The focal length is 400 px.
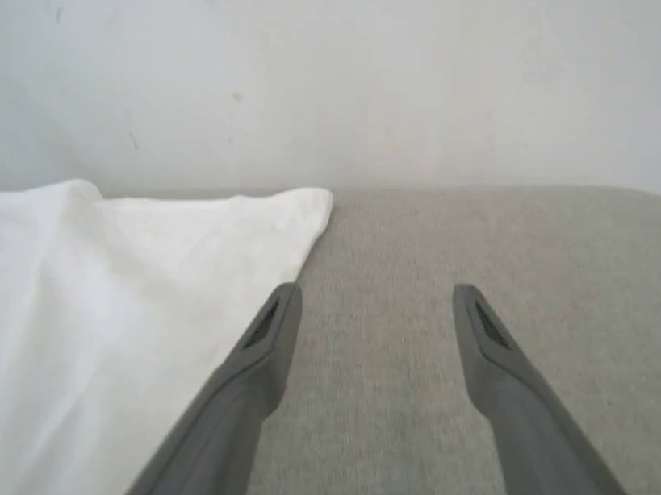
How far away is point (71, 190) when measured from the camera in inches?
12.11

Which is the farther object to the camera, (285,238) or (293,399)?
(285,238)

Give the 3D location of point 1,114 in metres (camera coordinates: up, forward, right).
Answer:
(0.143, 0.454, -0.352)

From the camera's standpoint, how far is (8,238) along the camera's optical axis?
0.898 feet

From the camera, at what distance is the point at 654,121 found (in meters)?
0.400

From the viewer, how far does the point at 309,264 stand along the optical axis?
0.792ft

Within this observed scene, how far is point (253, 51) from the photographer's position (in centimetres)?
39.4

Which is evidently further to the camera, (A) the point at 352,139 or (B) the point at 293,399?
(A) the point at 352,139

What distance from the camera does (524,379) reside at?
0.073m

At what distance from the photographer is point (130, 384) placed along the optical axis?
0.550ft

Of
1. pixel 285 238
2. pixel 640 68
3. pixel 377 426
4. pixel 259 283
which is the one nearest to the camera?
pixel 377 426

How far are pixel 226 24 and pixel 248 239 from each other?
0.243m

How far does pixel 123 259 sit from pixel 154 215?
6.6cm

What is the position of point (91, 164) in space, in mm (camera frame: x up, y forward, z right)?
(97, 486, -274)

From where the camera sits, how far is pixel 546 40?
0.363 m

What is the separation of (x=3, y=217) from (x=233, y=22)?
24.9 centimetres

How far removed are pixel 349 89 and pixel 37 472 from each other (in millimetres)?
378

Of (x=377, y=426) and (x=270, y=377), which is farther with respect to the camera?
(x=377, y=426)

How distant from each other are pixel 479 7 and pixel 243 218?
292 mm

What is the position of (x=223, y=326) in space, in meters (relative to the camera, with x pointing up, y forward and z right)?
(-0.037, 0.193, -0.049)

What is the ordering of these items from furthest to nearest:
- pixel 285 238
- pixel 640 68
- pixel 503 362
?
pixel 640 68
pixel 285 238
pixel 503 362

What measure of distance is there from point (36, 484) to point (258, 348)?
0.382 ft

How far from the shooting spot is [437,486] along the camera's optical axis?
13.6 centimetres
